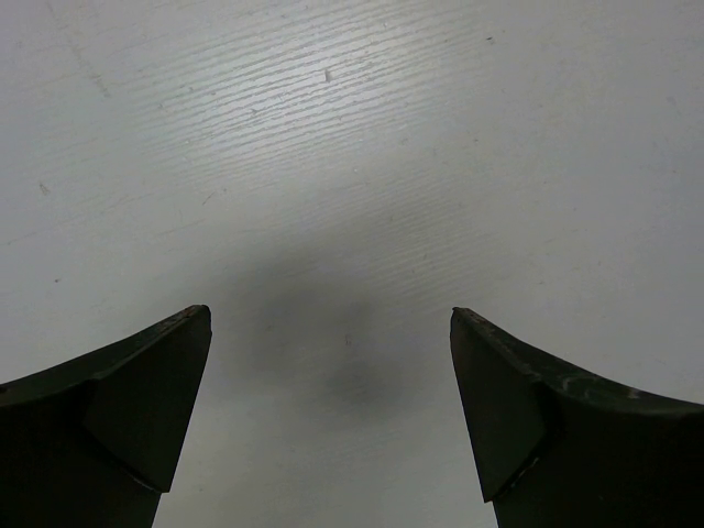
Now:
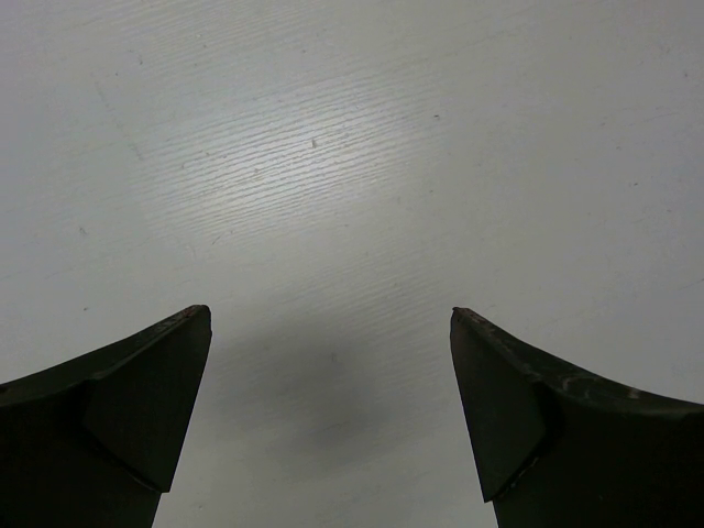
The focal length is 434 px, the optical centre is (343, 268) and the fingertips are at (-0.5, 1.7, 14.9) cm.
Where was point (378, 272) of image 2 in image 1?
[404, 241]
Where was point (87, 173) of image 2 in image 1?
[41, 114]
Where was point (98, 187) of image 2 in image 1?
[57, 132]
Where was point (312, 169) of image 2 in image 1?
[326, 111]
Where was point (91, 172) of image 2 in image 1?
[47, 112]
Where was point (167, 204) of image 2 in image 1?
[144, 154]
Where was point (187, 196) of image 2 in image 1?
[168, 144]
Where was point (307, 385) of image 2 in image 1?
[317, 365]
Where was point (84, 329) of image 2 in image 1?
[57, 303]
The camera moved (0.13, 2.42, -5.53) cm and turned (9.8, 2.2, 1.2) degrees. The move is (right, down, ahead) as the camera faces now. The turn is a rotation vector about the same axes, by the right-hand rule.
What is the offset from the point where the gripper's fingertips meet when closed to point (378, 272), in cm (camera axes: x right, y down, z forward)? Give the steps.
Match in image 1: (404, 241)
Lens distortion: small
Without the rotation = (404, 241) rotated by (-9.8, -2.2, -1.2) degrees = (387, 314)
Disparity in y = 314 − 272 = 42 px
Pixels from centre = 314 − 268 = 46 px
Depth = (focal length × move down − pixels from centre × move ahead) / disparity = (434 × 2.42 − 46 × (-5.53)) / 42 = (1050.28 − (-254.38)) / 42 = 1304.66 / 42 = 31.1 cm
Right of the camera = (x − centre x) × depth / focal length = (378 − 343) × 31.1 / 434 = 2.5 cm
Down from the camera = (y − centre y) × depth / focal length = (272 − 268) × 31.1 / 434 = 0.3 cm
From the fingertips = (right, down, depth) − fingertips = (2.5, 0.3, 31.1) − (-0.5, 1.7, 14.9) = (3.0, -1.4, 16.2) cm
Would the fingertips close on that exact spot? no
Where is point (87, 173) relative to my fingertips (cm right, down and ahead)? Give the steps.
Match in image 1: (41, 114)
Lens distortion: small
Without the rotation = (41, 114) rotated by (-9.8, -2.2, -1.2) degrees = (27, 197)
Disparity in x = 27 − 87 = -60 px
Pixels from centre = 27 − 343 = -316 px
Depth = (focal length × move right − pixels from centre × move ahead) / disparity = (434 × 0.13 − (-316) × (-5.53)) / (-60) = (56.42 − 1747.48) / (-60) = -1691.06 / (-60) = 28.2 cm
Right of the camera ≈ -16.9 cm
Down from the camera ≈ -6.3 cm
From the fingertips = (right, down, depth) − fingertips = (-16.9, -6.3, 28.2) − (-0.5, 1.7, 14.9) = (-16.4, -8.0, 13.3) cm
Would the fingertips close on that exact spot? no
